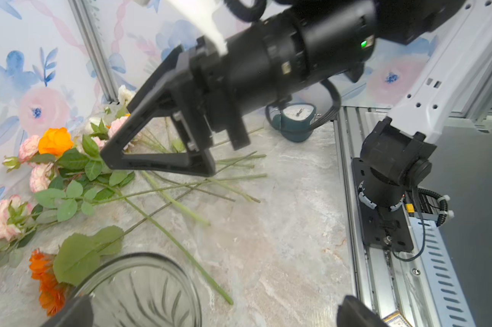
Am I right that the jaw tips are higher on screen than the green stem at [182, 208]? No.
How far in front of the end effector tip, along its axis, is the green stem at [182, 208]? 337 mm.
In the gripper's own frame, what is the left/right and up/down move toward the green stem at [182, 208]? Left by 60 mm, then down by 209 mm.
